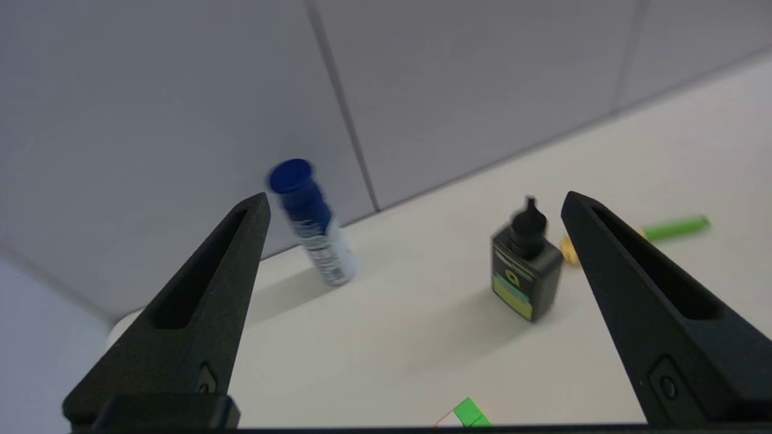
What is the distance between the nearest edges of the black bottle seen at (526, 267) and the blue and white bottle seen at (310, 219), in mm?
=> 170 millimetres.
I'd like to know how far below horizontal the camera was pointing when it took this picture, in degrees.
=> 46°.
